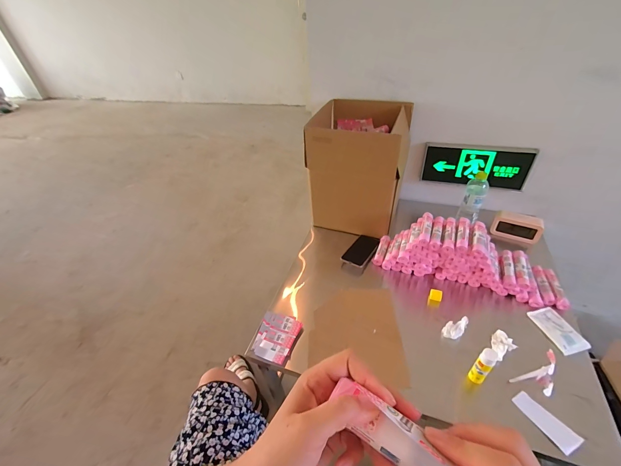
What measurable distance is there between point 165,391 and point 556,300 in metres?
1.402

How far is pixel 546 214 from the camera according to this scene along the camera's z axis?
1.304 m

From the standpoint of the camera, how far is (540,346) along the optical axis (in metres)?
0.706

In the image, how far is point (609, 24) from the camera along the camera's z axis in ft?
3.205

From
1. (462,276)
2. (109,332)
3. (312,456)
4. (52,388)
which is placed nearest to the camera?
(312,456)

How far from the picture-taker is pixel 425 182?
114.7cm

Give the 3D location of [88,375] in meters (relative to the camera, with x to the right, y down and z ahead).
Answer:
(-0.969, 0.623, 1.242)

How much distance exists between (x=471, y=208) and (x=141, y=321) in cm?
161.5

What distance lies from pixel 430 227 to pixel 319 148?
413mm

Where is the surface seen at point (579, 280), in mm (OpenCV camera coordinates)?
(1276, 225, 1349)

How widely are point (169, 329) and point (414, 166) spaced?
4.339 ft

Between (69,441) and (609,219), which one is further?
(609,219)

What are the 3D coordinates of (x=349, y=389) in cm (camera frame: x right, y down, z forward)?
(3.1, 12.5, 22.7)

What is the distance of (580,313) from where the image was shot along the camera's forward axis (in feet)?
4.508

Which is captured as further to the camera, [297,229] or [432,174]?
[297,229]

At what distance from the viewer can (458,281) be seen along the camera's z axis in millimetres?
881

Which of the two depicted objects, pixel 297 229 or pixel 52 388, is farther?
pixel 297 229

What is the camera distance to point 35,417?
1.141 meters

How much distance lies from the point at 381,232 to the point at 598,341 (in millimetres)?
1258

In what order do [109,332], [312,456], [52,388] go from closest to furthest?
1. [312,456]
2. [52,388]
3. [109,332]

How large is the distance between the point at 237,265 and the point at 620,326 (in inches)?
75.09

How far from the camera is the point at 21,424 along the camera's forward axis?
3.710 ft

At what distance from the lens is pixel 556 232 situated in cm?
133.3
